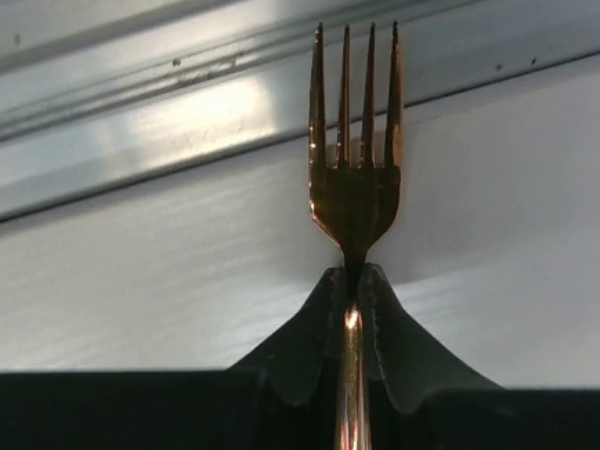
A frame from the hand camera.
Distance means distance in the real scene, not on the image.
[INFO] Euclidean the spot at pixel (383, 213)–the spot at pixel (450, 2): 51 mm
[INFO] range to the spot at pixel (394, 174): 129 mm
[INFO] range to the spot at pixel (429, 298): 144 mm
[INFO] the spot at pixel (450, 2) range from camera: 117 mm
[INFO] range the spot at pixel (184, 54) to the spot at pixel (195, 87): 8 mm
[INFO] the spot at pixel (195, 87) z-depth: 130 mm
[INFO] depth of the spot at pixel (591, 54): 118 mm
